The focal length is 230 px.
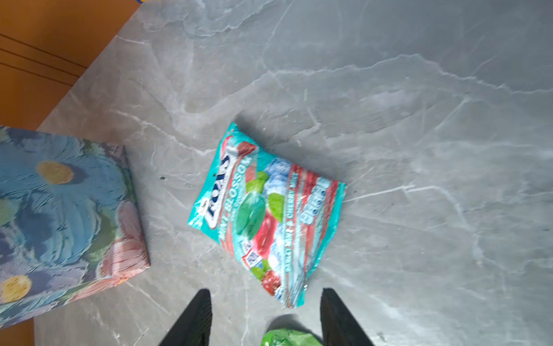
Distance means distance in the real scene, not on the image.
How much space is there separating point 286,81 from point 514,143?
0.193 metres

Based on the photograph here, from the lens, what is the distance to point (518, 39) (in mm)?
170

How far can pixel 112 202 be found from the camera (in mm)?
320

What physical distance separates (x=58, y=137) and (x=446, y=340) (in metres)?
0.489

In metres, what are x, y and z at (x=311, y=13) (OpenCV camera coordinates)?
(0.037, -0.158, 0.243)

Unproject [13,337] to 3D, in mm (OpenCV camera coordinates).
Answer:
(-654, 382, 536)

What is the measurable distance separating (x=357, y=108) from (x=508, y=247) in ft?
0.477

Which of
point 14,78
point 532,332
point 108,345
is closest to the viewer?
point 532,332

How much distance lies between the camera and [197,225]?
0.291 metres

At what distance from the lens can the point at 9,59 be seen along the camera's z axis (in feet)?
1.330

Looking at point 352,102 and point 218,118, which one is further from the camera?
point 218,118

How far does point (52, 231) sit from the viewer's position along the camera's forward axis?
248 millimetres

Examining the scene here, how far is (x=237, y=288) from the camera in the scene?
0.273 metres

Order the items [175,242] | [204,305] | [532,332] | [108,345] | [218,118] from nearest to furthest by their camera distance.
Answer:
1. [204,305]
2. [532,332]
3. [218,118]
4. [175,242]
5. [108,345]

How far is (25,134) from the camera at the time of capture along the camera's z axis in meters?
0.274

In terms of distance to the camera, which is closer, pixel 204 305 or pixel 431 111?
pixel 204 305

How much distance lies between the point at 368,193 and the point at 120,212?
0.337m

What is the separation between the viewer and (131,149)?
38.6 cm

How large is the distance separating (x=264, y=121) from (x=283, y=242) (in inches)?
5.12

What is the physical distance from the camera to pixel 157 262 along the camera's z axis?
34.2 centimetres

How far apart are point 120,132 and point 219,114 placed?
23.7 centimetres

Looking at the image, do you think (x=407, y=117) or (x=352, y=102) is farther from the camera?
(x=352, y=102)

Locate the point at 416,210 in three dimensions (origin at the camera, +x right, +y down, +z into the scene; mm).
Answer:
(115, 28, 194)
